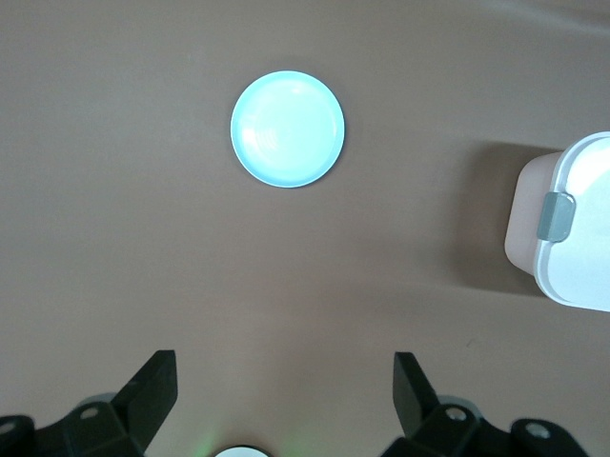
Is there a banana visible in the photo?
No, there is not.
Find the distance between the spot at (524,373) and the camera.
About 685 mm
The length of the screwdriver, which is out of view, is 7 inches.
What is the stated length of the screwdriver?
7 inches
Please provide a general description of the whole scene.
The photo shows a plain, greyish-brown surface seen from above, with a round light blue object near the top and a pale container with a clipped lid at the right edge. Two black gripper fingers extend into view from the bottom corners, and part of a pale rounded object is visible between them at the bottom edge.
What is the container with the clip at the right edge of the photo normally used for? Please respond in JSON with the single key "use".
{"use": "storing food or other small items"}
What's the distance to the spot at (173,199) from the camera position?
About 631 mm
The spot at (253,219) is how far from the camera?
About 638 mm
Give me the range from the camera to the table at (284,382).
About 684 mm
